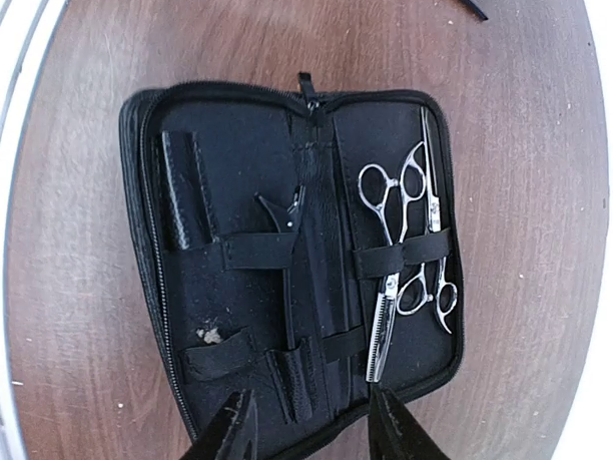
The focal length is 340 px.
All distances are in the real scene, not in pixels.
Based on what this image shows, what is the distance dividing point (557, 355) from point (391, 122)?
0.38 meters

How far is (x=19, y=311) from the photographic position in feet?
0.46

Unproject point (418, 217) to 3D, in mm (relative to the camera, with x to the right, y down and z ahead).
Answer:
(76, -8, 222)

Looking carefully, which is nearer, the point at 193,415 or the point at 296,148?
the point at 193,415

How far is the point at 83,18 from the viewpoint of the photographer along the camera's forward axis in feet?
0.48

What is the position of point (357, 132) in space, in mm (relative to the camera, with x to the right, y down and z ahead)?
(32, -61, 206)

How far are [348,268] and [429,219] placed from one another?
0.07 metres

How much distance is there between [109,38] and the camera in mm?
154

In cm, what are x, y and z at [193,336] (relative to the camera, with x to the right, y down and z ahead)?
(-5.4, 5.1, 15.1)

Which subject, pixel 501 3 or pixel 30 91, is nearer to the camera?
pixel 30 91

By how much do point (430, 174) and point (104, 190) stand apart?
0.674 ft

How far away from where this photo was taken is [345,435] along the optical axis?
22.2 centimetres

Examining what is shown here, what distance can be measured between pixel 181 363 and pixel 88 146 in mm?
124

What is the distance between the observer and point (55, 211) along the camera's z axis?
0.15 metres

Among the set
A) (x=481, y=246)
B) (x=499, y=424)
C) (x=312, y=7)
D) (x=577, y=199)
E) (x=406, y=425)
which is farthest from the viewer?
(x=577, y=199)

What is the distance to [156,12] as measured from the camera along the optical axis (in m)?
0.16

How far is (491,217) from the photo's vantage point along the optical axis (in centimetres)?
26.8

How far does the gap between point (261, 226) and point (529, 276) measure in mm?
286

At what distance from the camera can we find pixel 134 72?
16.2cm

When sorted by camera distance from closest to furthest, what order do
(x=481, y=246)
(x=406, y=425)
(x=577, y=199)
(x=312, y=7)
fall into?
(x=406, y=425) → (x=312, y=7) → (x=481, y=246) → (x=577, y=199)

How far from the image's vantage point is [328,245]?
20.0 centimetres

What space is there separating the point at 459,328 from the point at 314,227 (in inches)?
5.66

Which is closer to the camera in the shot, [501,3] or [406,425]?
[406,425]
